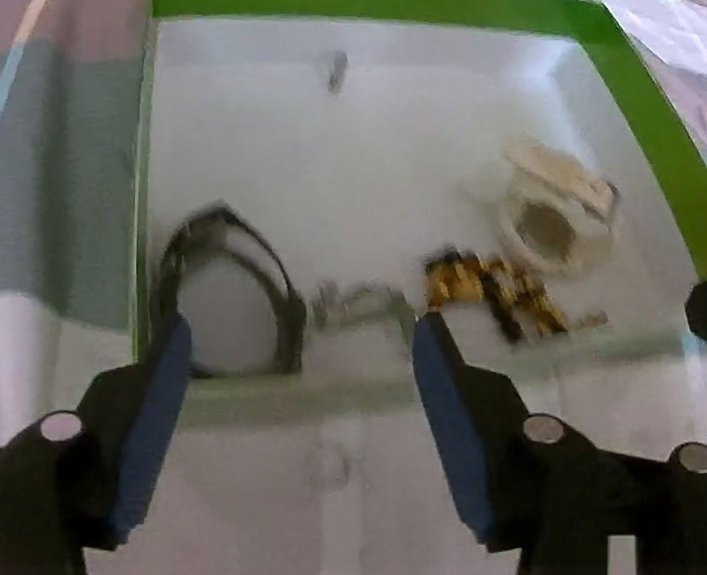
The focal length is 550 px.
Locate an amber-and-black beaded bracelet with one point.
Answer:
(496, 297)

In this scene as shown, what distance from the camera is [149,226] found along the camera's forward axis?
0.245 metres

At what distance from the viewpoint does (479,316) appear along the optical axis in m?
0.264

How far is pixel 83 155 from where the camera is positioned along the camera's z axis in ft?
0.824

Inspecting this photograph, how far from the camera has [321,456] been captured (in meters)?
0.222

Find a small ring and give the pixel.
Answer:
(334, 68)

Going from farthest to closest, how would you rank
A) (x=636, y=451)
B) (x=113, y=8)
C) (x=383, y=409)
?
(x=113, y=8) → (x=636, y=451) → (x=383, y=409)

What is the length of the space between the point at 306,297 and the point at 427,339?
143 millimetres

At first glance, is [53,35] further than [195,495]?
Yes

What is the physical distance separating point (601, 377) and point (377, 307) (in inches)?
4.98

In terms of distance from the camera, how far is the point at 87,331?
0.717 ft

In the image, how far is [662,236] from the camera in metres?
0.284

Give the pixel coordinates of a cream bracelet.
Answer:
[553, 199]

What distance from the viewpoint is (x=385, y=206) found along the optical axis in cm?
27.9

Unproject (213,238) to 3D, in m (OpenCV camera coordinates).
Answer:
(-0.061, -0.021, 0.232)

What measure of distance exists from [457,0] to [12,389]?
0.995 ft

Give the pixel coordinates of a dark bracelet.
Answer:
(229, 288)

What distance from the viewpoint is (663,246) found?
0.284m

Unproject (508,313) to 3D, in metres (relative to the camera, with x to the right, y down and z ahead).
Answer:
(0.075, 0.014, 0.259)

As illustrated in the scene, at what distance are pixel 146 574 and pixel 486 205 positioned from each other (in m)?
0.246

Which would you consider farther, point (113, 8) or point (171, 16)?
point (113, 8)

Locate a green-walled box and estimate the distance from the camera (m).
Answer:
[638,64], 0.278 m
